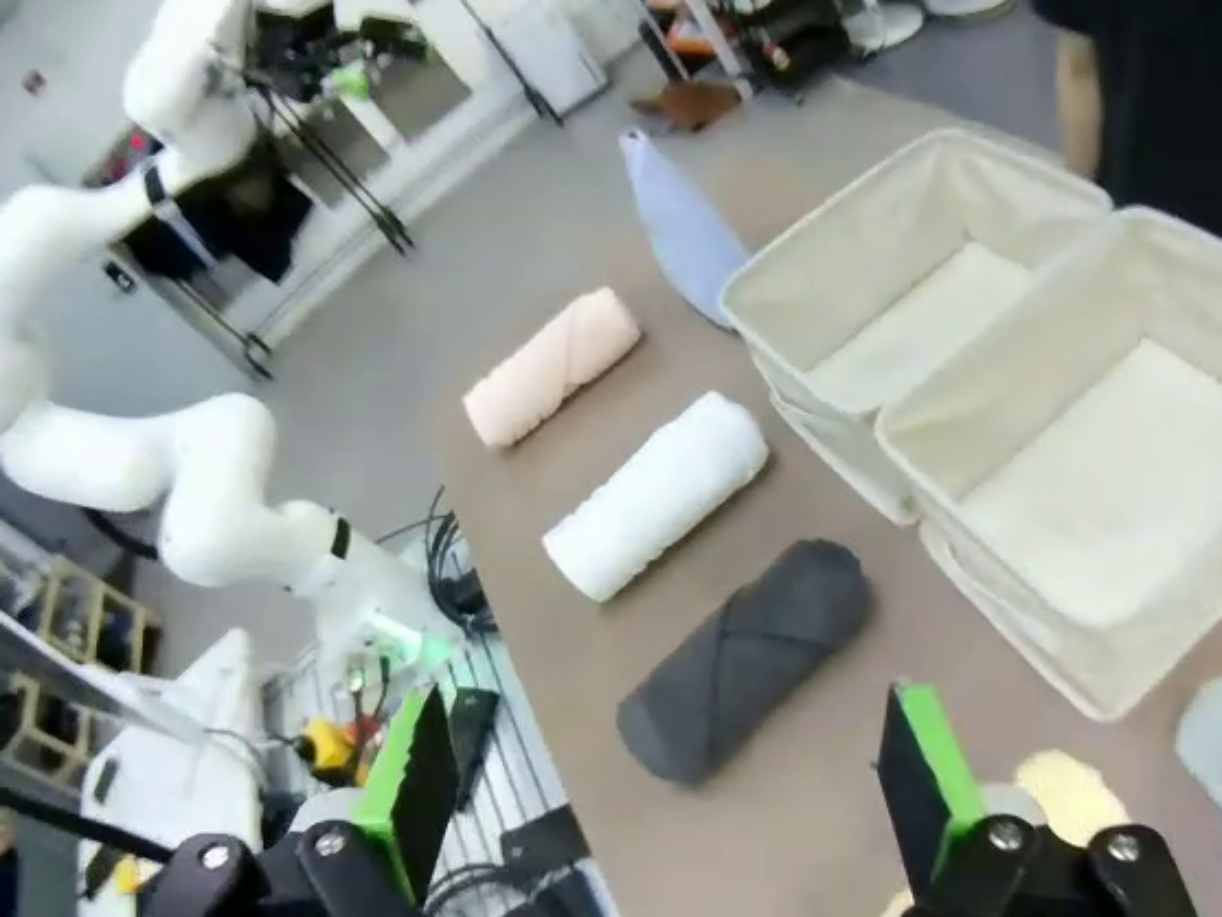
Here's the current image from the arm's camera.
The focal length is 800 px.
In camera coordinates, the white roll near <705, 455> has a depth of 66.8 centimetres.
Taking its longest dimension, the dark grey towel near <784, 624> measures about 21.0 centimetres.
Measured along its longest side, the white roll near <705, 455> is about 21.0 centimetres.
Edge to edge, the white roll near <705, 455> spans 8.0 centimetres.
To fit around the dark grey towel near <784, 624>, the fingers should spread 7.8 centimetres.
